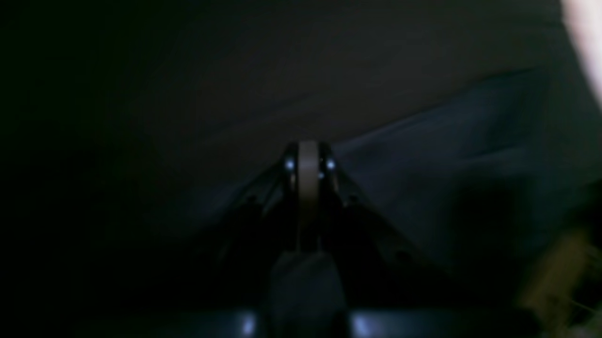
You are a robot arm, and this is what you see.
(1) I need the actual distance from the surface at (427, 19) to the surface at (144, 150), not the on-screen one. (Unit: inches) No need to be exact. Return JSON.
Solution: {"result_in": 10}
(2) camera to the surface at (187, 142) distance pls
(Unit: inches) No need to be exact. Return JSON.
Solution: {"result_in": 6}
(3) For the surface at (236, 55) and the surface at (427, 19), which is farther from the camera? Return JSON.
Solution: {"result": "surface at (427, 19)"}
